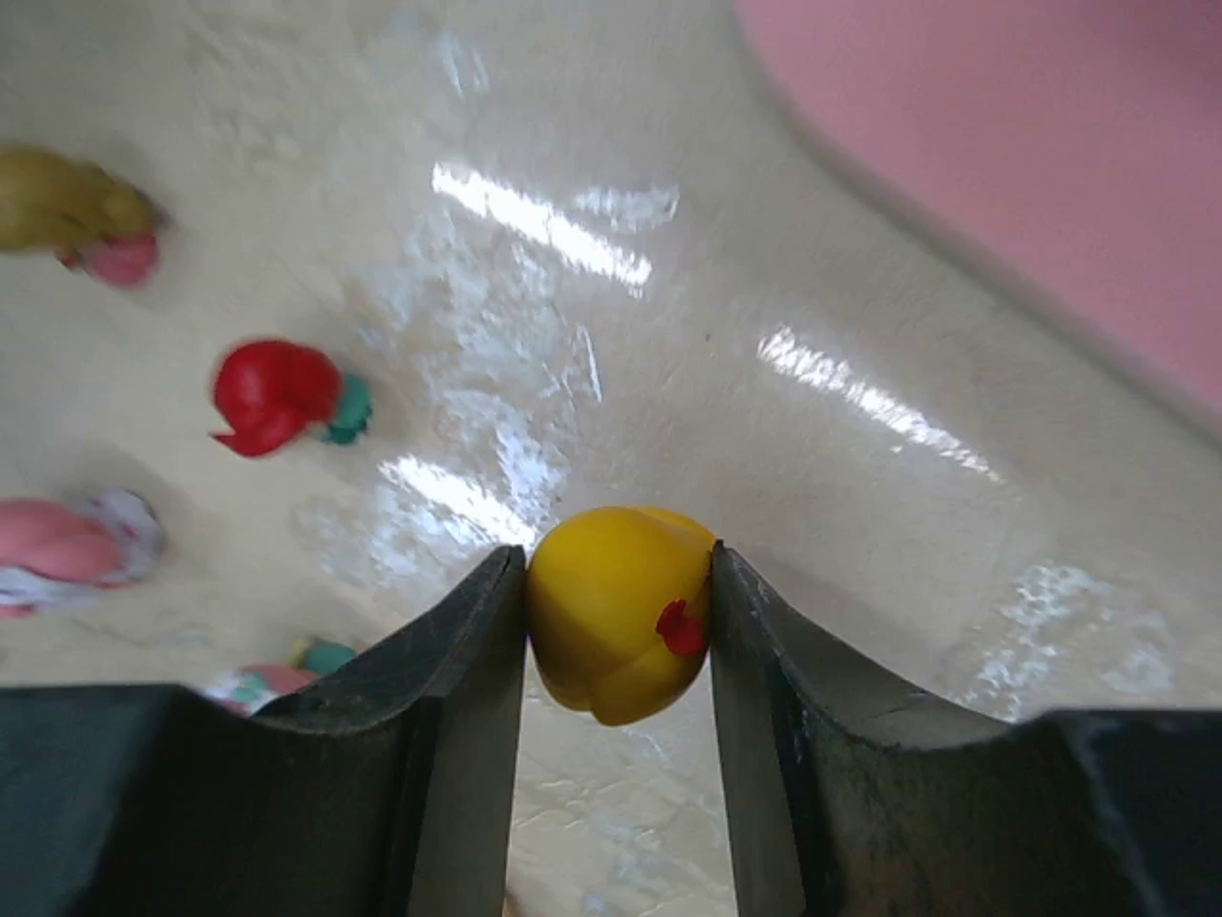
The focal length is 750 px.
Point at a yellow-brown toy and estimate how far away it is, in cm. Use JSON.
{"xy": [62, 205], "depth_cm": 22.9}
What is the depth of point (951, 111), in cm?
18.4
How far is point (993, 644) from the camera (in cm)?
21.4
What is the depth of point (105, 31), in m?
0.267
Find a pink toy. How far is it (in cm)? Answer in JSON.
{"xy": [62, 554], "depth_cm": 22.9}
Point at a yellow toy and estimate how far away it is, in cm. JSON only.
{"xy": [617, 577], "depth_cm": 12.6}
